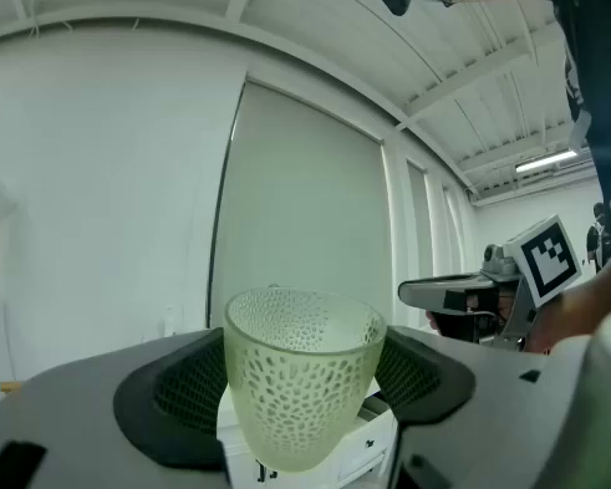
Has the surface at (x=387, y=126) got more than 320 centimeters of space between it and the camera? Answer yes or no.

no

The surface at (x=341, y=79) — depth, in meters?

1.402 meters

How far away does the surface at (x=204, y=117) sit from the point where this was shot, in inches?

31.8 inches

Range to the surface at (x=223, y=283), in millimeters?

944 millimeters

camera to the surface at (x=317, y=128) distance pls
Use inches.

57.3 inches

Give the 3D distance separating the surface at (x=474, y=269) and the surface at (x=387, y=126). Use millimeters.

3051 millimeters

